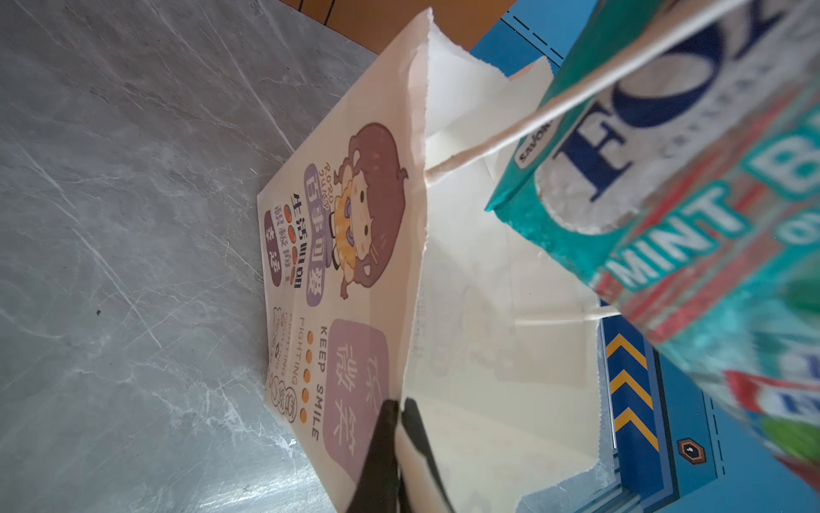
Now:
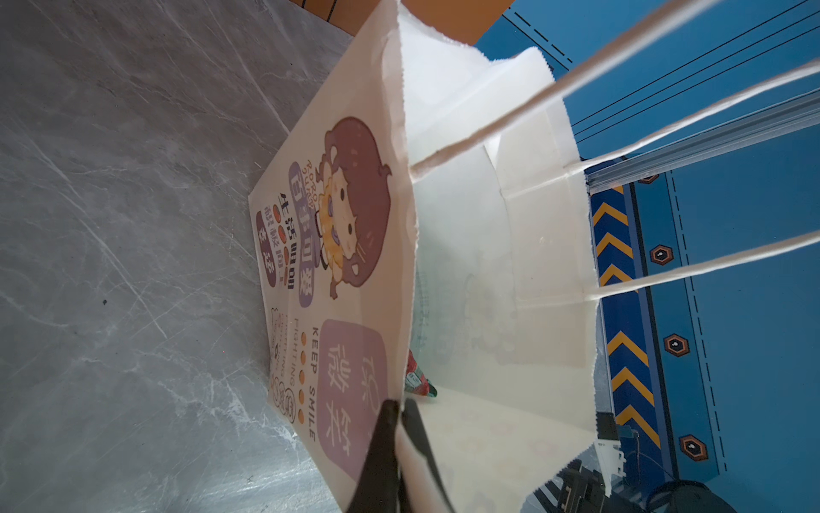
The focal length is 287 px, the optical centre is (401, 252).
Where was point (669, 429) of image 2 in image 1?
[667, 432]
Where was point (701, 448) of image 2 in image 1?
[699, 451]
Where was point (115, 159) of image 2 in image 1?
[109, 167]
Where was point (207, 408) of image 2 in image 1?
[202, 417]
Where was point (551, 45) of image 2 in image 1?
[550, 49]
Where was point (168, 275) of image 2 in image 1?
[162, 284]
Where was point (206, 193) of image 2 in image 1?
[201, 200]
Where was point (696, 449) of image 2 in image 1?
[694, 452]
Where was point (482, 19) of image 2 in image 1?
[480, 22]
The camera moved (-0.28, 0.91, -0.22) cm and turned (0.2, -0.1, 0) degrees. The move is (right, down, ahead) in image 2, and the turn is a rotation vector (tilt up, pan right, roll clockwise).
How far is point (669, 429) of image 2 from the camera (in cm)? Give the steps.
In image 1: (667, 432)
Lens distortion: small, but non-square pixels can throw off triangulation
Depth by eye ≈ 65.7 cm
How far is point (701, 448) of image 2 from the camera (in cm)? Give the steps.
In image 1: (699, 451)
Lens distortion: small, but non-square pixels can throw off triangulation
Depth by eye ≈ 61.1 cm
